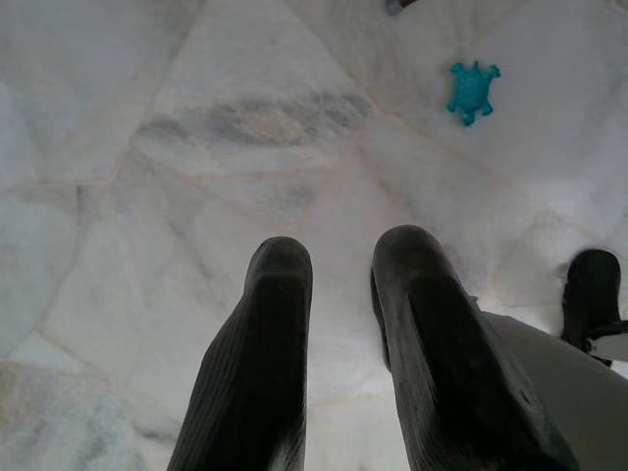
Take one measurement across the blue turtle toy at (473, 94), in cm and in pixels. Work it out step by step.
True size ≈ 9.1 cm
Edge pixels: (471, 124), (476, 61)
Size in pixels = √((476 − 471)² + (124 − 61)²) = 63 px
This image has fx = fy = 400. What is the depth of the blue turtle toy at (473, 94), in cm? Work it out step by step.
Depth = focal length × true size ÷ size in pixels = 400 × 9.1 ÷ 63 = 57.8 cm
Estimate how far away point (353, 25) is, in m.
0.606
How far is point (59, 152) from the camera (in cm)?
67.5
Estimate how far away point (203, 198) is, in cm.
65.3
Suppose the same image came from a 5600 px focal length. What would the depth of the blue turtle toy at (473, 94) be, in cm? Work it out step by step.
Depth = focal length × true size ÷ size in pixels = 5600 × 9.1 ÷ 63 = 808.9 cm
